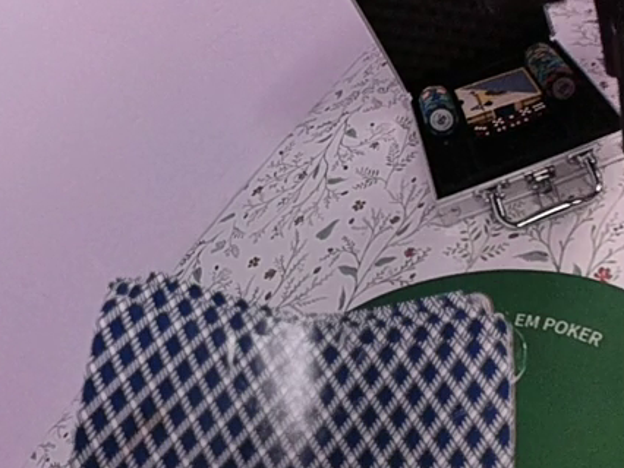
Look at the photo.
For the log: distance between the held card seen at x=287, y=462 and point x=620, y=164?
46.0 centimetres
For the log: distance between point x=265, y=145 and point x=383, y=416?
71.5 centimetres
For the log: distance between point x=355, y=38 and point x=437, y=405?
86.1 centimetres
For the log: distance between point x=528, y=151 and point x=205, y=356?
45.2 centimetres
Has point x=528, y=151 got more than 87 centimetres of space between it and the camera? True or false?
False
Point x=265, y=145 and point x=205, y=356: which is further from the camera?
Point x=265, y=145
